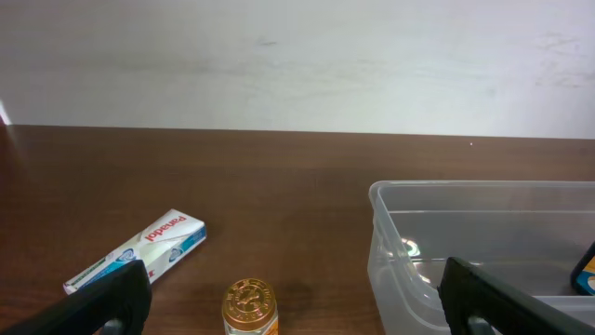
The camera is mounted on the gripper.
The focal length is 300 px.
Query: Straight-line distance from the fingertips of the gripper to the toothpaste box seen at column 160, row 246: greater than 50 centimetres?
(A) No
(B) Yes
Result: (A) No
Query: so is the small jar more than 21 centimetres from the fingertips in a straight line or what?
(A) Yes
(B) No
Result: (B) No
Query: In terms of the image's left and right, which way does the small jar go to reach the container seen at column 515, row 226?
(A) left
(B) right
Result: (B) right
Query: For reaching the small jar, does the container seen at column 515, row 226 go up or down in the picture?
(A) down
(B) up
Result: (A) down
